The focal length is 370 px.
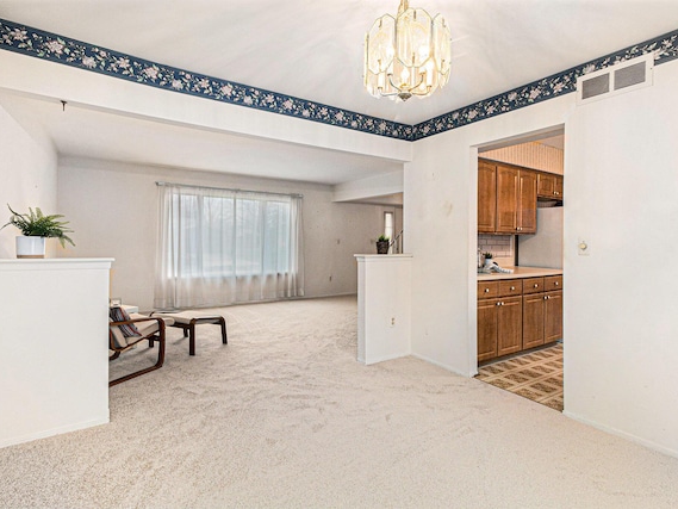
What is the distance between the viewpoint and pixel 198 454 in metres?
2.12

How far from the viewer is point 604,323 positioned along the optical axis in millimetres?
2577

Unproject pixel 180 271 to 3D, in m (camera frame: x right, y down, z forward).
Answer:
(-2.85, 0.30, 6.58)

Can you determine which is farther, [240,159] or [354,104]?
[240,159]

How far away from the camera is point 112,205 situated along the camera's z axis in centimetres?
603

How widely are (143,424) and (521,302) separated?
370 centimetres

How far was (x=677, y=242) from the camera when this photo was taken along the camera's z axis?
2.25 metres

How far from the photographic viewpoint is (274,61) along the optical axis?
258 centimetres

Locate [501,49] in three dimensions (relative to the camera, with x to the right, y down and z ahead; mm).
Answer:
(1049, -1330, 2454)

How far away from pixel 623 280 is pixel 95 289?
3.47m

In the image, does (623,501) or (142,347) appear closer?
(623,501)

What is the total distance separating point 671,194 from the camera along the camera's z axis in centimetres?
227

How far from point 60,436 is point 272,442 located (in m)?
1.33

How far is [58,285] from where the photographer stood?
230 centimetres

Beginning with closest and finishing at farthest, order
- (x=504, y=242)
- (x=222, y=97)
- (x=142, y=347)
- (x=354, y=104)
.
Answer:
1. (x=222, y=97)
2. (x=354, y=104)
3. (x=142, y=347)
4. (x=504, y=242)

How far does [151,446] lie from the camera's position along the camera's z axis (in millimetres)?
2191

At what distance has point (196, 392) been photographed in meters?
2.97

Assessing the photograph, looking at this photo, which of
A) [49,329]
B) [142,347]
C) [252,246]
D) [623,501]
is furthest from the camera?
[252,246]

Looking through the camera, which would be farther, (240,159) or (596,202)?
(240,159)

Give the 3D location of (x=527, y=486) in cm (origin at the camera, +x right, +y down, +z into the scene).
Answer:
(95, 118, 192)

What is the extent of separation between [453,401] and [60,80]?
11.5 ft

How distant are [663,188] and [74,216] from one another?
702cm

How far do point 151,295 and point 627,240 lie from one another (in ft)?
21.4
